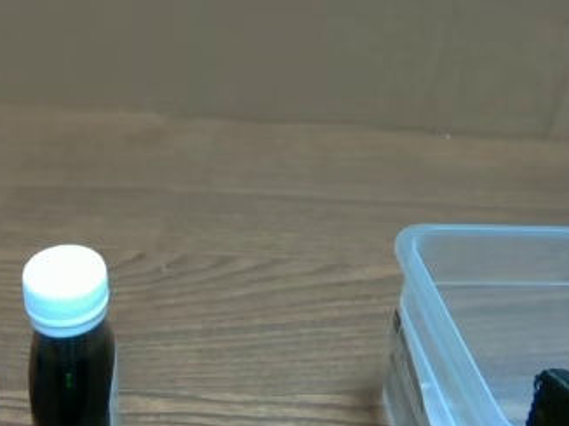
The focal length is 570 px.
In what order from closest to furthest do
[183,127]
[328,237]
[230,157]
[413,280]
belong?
[413,280], [328,237], [230,157], [183,127]

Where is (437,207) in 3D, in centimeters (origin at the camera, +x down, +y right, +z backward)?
(-0.5, 13.2, -49.6)

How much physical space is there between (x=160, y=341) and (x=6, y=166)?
24.7cm

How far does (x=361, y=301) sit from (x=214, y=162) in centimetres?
20.8

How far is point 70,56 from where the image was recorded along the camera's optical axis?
0.548 m

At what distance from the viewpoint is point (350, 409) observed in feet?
0.999

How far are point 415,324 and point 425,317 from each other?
0.017m

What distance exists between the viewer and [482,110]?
625 millimetres

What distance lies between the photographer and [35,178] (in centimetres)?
46.0

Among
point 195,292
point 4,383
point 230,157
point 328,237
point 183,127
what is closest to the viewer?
point 4,383

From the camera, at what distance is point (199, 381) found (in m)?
0.307

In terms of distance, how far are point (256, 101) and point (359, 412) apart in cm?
37.3

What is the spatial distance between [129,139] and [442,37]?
0.331 m

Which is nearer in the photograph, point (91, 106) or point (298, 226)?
point (298, 226)

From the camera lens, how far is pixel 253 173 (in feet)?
1.674

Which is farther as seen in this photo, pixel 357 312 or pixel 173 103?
pixel 173 103

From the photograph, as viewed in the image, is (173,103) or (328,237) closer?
(328,237)

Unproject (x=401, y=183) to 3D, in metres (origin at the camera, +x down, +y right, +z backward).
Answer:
(-0.028, 0.107, -0.526)

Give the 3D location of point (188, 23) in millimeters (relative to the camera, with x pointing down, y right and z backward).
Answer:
(-186, -94, -543)

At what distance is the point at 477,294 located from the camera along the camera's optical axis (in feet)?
0.995

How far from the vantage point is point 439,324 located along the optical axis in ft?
0.721

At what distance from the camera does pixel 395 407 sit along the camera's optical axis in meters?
0.295

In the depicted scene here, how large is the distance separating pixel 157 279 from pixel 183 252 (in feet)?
0.109
